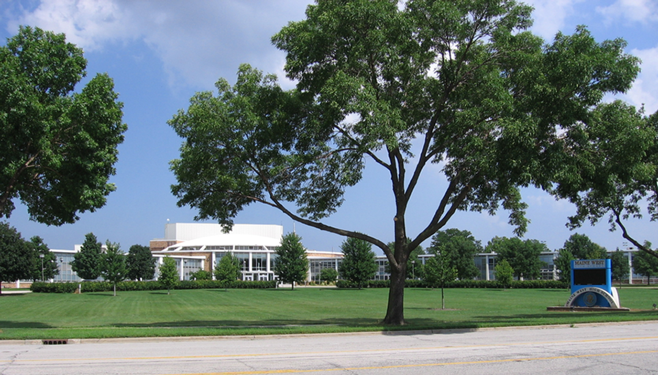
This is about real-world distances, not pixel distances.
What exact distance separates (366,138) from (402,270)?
594cm

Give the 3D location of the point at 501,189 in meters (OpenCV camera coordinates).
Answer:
(5.84, 0.08, 17.70)

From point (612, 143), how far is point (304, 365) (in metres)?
14.1

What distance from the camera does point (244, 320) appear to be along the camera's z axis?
2853cm

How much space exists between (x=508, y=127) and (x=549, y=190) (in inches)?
153

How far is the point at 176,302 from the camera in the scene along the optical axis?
49.0m

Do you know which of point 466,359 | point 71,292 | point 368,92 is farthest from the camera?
point 71,292

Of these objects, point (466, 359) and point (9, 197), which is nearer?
point (466, 359)

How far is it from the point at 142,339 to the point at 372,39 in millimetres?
12050

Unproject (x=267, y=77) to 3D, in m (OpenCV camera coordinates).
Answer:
(-2.39, -4.26, 20.36)

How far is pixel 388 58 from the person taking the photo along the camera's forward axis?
1855 cm

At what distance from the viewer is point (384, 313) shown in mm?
33250

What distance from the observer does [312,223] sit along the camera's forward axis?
2059 centimetres

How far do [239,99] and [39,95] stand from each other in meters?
6.76

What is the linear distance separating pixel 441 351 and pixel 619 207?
68.0ft

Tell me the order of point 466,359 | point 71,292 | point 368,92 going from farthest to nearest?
point 71,292
point 368,92
point 466,359

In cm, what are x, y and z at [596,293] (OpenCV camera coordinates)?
(1674, 661, 3281)

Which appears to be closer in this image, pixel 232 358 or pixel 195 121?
pixel 232 358

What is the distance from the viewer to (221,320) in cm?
2812

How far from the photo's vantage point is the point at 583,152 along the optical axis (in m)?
18.3

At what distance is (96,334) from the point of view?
629 inches

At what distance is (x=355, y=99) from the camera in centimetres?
1711

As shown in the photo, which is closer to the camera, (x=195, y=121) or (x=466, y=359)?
(x=466, y=359)
